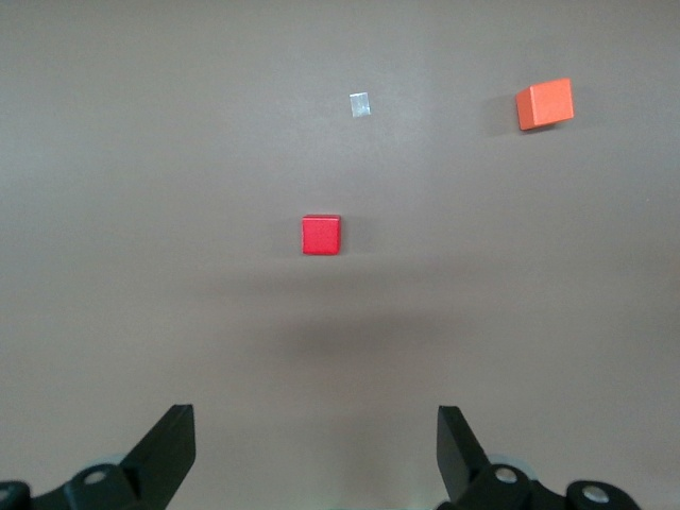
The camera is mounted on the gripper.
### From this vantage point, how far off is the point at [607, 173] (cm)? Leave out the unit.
56.8

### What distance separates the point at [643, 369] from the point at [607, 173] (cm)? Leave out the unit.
30.2

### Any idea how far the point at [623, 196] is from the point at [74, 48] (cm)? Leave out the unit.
78.6

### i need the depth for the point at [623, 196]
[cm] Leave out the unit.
57.3

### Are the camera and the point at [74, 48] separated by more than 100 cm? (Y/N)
N

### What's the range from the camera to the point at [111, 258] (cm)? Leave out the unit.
60.9

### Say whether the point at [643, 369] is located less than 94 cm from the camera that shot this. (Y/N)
Y

